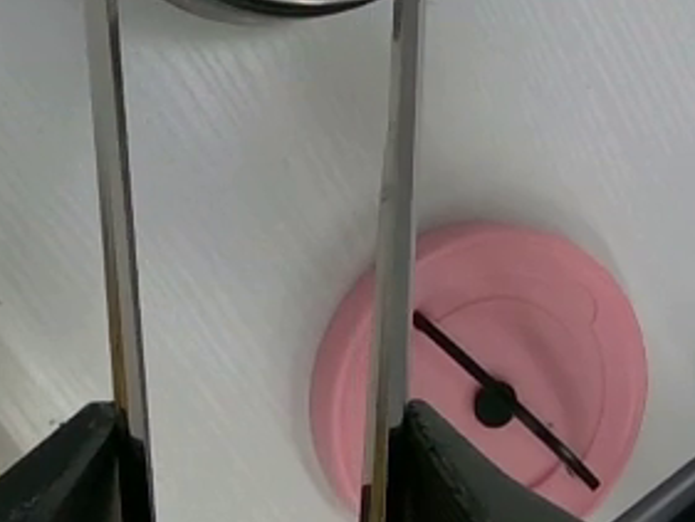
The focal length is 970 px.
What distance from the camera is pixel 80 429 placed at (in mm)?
129

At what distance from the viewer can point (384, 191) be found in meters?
0.331

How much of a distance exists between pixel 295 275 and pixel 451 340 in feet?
0.189

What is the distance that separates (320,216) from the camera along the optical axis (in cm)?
32.6

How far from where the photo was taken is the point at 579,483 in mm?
359

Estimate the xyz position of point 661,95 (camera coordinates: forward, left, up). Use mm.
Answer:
(368, -114, 60)

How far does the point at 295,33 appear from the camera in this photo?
0.315 m

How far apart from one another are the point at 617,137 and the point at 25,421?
0.757 ft

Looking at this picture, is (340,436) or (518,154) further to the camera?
(518,154)

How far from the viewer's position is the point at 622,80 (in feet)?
1.183

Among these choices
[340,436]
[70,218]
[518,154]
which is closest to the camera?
[70,218]

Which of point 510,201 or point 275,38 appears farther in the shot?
point 510,201

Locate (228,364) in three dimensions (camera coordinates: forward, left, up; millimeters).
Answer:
(322, 40, -35)

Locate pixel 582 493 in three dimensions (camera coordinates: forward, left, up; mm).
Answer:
(360, -85, -85)

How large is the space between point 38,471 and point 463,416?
24.3 centimetres

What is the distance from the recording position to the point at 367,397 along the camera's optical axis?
0.326 m

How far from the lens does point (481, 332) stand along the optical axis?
338 millimetres

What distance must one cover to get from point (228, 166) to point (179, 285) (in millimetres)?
42

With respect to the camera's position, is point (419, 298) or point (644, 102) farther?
point (644, 102)

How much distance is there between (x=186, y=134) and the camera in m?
0.306

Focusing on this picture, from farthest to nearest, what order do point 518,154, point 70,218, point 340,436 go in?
point 518,154, point 340,436, point 70,218

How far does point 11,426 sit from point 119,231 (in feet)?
0.235

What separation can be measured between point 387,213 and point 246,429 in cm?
8.7
